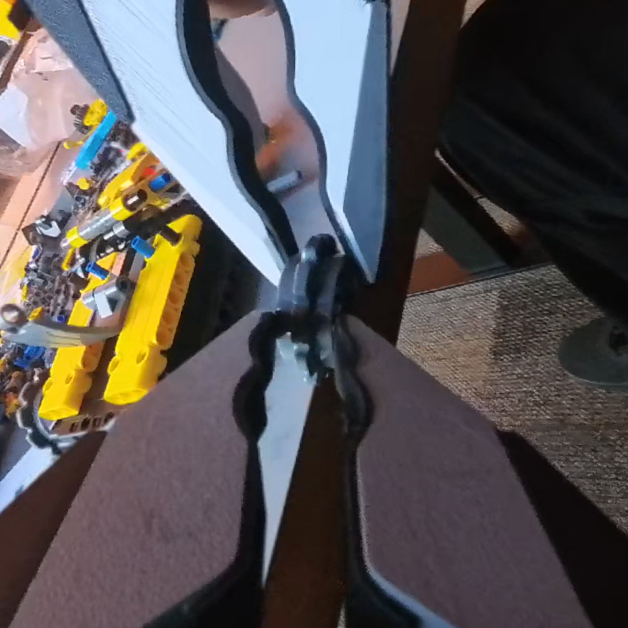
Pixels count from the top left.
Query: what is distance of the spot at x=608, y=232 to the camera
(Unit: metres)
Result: Roughly 0.454 m from the viewpoint.
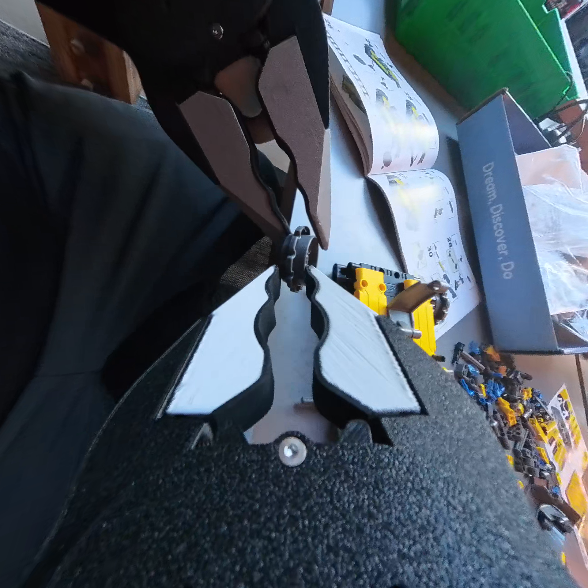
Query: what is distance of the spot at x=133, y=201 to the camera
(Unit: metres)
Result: Roughly 0.227 m from the viewpoint.
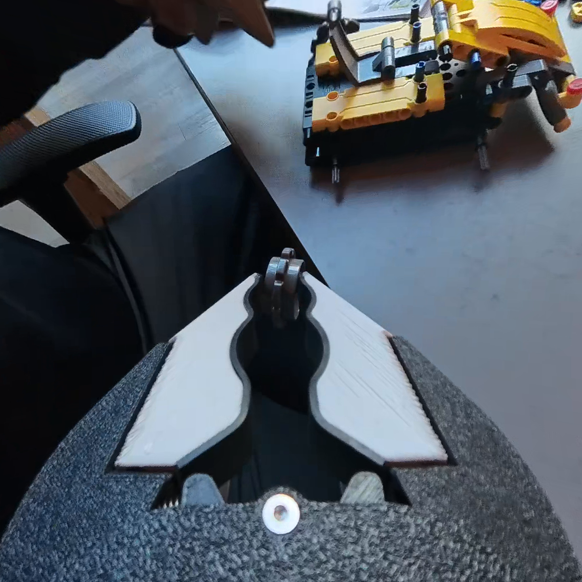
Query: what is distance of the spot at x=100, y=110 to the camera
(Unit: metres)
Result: Roughly 0.396 m from the viewpoint.
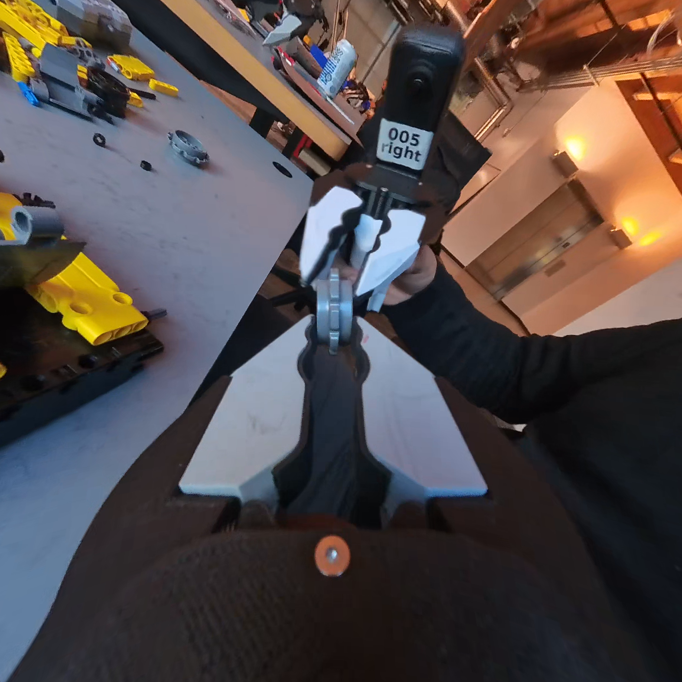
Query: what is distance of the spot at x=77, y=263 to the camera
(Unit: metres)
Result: Roughly 0.117 m from the viewpoint.
